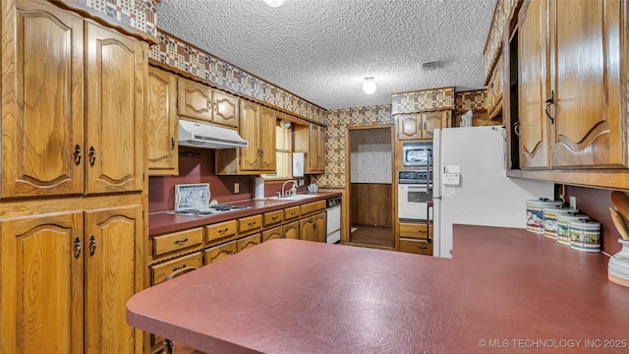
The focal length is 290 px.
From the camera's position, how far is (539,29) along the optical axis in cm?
116

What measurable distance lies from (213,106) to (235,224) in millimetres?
1146

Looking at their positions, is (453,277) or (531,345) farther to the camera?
(453,277)

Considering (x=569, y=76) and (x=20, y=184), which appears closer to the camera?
(x=569, y=76)

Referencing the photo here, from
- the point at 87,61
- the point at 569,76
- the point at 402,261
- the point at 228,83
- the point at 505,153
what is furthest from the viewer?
the point at 228,83

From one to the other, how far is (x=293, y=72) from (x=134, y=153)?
6.90 ft

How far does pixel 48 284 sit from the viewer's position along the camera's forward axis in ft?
4.34

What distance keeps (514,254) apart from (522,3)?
123cm

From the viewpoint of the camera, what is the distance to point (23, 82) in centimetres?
122

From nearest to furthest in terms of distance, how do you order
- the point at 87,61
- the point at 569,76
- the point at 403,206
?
the point at 569,76, the point at 87,61, the point at 403,206

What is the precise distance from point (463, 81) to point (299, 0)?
2.58 m

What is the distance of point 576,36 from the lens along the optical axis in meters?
0.83

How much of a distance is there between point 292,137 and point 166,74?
2604 mm

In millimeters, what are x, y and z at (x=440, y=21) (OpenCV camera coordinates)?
(954, -1177, 2205)

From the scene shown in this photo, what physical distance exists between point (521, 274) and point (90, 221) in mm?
1961

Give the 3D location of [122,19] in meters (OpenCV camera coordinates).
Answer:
(-1.08, -0.88, 1.64)

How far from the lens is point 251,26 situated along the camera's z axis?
2.28m

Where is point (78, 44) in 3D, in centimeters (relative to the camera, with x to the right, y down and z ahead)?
(-114, -64, 141)

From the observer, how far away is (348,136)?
514 centimetres

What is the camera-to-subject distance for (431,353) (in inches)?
23.7

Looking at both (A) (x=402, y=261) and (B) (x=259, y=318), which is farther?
(A) (x=402, y=261)

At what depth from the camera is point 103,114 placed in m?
1.53

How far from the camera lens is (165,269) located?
78.1 inches
